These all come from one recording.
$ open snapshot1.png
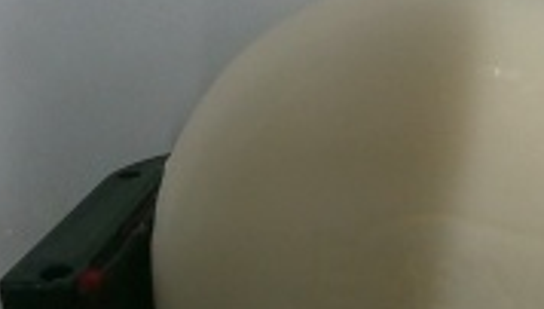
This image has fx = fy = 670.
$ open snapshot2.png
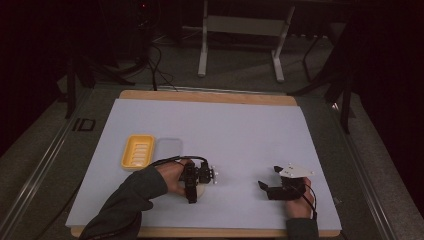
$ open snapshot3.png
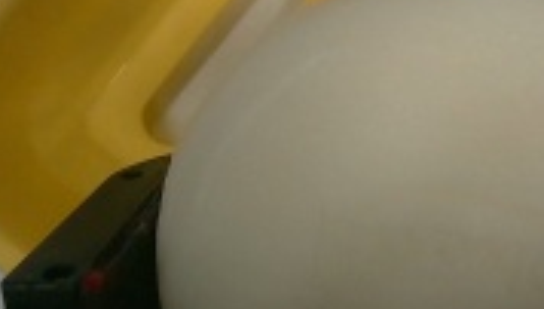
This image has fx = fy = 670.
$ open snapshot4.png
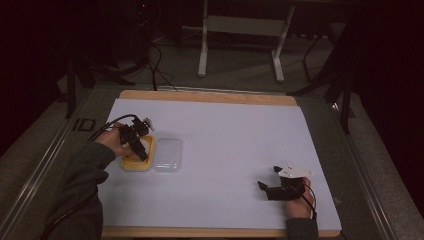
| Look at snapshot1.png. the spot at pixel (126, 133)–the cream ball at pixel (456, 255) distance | 6 cm |
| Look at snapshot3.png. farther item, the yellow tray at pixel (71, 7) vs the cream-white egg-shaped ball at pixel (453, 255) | the yellow tray |
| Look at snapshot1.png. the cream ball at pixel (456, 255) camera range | 6 cm |
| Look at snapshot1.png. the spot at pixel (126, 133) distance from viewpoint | 11 cm |
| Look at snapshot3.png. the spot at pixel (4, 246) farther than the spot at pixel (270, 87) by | 5 cm |
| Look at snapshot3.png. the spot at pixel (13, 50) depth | 11 cm |
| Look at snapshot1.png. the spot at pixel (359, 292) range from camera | 6 cm |
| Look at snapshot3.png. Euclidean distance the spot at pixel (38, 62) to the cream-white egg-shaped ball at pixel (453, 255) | 8 cm |
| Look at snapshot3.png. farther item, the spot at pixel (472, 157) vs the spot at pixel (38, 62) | the spot at pixel (38, 62) |
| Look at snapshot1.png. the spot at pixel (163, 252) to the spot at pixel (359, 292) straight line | 2 cm |
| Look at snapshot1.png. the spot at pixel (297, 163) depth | 7 cm |
